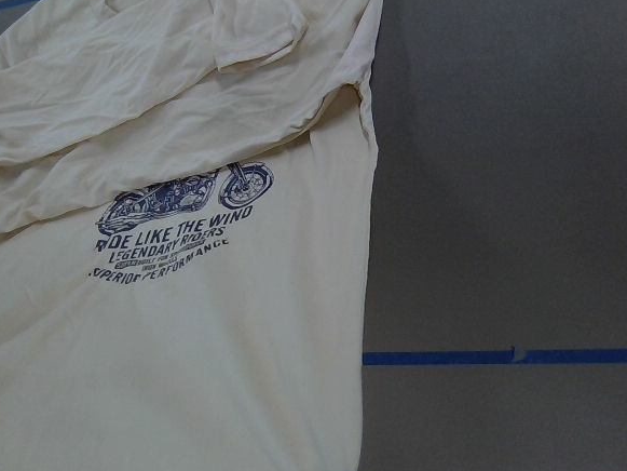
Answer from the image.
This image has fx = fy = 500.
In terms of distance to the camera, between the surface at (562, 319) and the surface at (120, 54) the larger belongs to the surface at (120, 54).
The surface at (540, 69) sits 40.1 centimeters from the camera.
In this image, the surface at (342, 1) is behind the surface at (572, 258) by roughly 7.7 centimeters.
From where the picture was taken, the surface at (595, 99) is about 38.7 centimeters away.
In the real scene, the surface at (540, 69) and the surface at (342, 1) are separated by 18.2 centimeters, point to point.
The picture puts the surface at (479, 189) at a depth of 40.2 centimeters.
